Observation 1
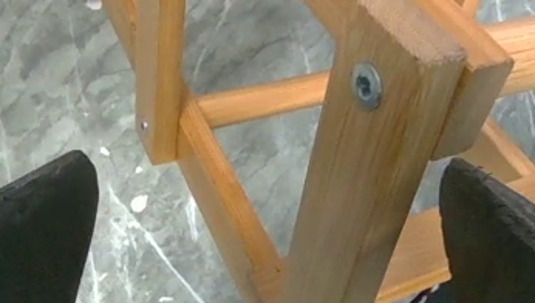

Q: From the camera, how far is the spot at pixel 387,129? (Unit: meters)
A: 0.102 m.
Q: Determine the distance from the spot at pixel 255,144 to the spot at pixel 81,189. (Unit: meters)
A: 0.201 m.
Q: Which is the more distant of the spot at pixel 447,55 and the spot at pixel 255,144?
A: The spot at pixel 255,144.
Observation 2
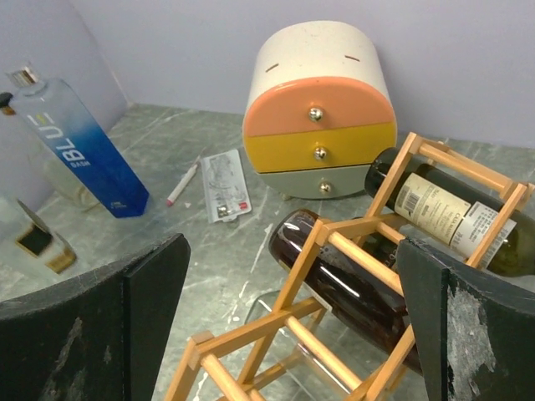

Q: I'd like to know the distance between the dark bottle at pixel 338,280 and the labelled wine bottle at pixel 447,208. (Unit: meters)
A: 0.148 m.
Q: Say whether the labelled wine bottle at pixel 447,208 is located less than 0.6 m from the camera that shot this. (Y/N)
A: Y.
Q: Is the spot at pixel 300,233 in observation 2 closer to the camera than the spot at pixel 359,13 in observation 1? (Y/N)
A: N.
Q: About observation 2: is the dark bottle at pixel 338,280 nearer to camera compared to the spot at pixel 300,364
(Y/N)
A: Y.
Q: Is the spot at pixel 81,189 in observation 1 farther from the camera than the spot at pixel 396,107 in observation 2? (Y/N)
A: N.
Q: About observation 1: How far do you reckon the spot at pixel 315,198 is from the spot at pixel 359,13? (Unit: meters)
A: 0.041 m.
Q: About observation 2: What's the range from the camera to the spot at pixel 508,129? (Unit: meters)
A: 0.621 m.
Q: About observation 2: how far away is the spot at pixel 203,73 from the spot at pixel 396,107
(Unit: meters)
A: 0.427 m.
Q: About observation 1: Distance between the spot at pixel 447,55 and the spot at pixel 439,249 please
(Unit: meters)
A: 0.115 m.
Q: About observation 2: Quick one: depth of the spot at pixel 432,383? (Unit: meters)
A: 0.104 m.
